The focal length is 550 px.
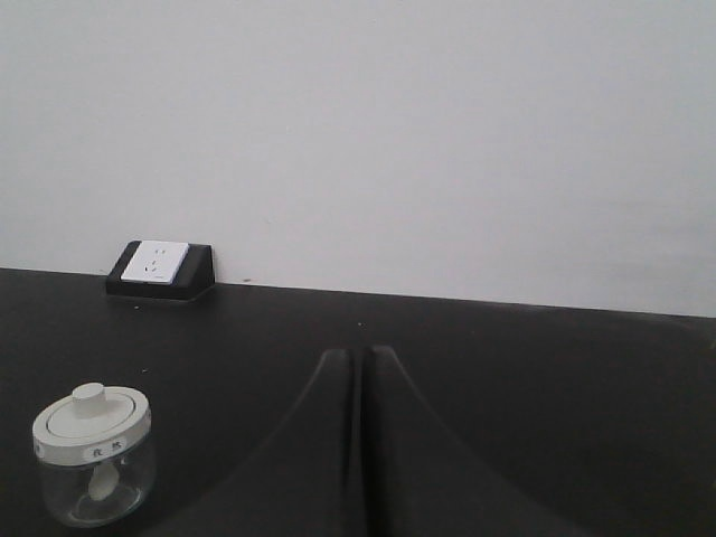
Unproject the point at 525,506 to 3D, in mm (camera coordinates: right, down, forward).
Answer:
(20, 31, 67)

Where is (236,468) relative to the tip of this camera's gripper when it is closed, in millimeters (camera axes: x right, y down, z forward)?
(-111, 161, 360)

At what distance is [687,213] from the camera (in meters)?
0.788

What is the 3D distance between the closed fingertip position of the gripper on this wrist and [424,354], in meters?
0.588

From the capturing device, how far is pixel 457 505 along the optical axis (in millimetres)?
65

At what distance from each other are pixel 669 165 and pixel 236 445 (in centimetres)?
67.4

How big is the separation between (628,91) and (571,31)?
11.2 centimetres

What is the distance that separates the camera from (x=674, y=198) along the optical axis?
0.785 metres

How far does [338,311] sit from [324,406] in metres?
0.733

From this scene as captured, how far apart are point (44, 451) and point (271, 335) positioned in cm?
37.0

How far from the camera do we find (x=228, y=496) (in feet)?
0.213

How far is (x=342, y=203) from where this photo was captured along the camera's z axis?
2.829 feet

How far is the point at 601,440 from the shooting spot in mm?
530

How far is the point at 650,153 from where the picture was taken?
2.525ft

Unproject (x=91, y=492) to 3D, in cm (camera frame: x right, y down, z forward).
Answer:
(-19.8, 17.7, 40.0)

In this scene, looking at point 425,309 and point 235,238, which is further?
point 235,238

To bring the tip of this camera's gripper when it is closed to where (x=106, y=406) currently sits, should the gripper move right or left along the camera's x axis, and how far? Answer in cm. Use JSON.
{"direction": "left", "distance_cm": 19.5}

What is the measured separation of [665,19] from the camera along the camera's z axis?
715 mm

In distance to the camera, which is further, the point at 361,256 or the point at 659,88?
the point at 361,256

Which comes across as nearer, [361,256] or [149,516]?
[149,516]

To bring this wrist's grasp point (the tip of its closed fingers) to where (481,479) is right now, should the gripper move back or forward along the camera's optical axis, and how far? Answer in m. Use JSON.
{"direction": "back", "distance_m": 0.048}

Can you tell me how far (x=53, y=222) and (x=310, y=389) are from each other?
1025 millimetres

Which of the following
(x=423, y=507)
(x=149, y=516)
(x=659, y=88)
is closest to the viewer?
(x=423, y=507)

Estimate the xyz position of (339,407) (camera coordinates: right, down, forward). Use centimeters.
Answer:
(-0.4, 2.6, 9.0)

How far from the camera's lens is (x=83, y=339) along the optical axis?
725 millimetres

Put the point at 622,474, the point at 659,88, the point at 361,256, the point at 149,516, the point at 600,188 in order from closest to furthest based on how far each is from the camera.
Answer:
the point at 149,516
the point at 622,474
the point at 659,88
the point at 600,188
the point at 361,256

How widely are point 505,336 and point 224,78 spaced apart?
0.560 metres
